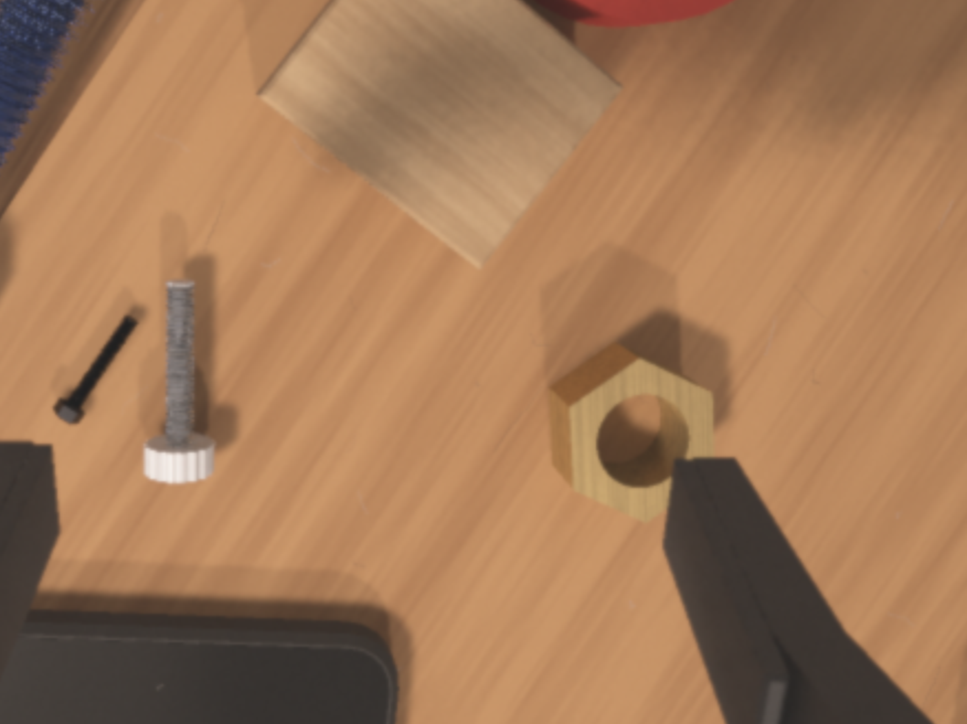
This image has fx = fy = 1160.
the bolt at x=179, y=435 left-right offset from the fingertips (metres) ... 0.032 to the left
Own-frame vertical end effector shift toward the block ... up
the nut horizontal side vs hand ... right
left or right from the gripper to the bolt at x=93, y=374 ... left
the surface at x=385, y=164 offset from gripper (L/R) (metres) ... 0.003 to the right
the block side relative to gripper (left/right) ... right
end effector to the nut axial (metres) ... 0.067
